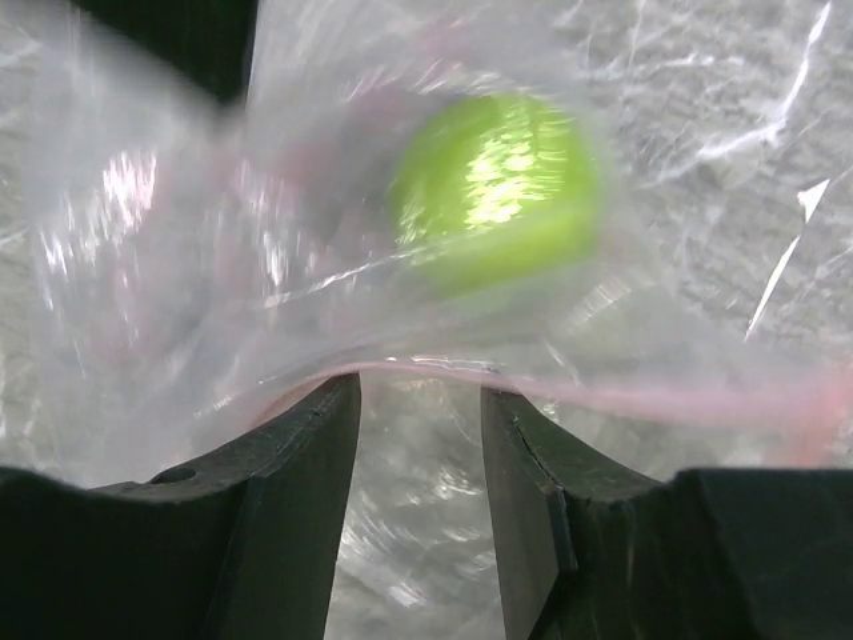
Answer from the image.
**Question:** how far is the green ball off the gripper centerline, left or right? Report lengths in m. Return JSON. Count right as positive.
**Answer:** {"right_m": 0.029}

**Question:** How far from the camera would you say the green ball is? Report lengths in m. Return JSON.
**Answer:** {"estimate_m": 0.214}

